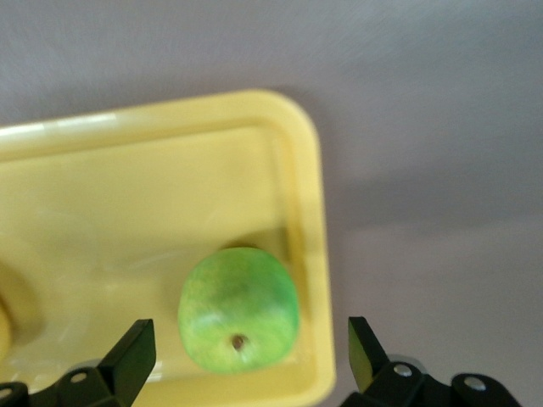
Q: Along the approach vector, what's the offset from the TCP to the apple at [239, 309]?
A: 31 mm
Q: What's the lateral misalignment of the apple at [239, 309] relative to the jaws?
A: left: 9 mm
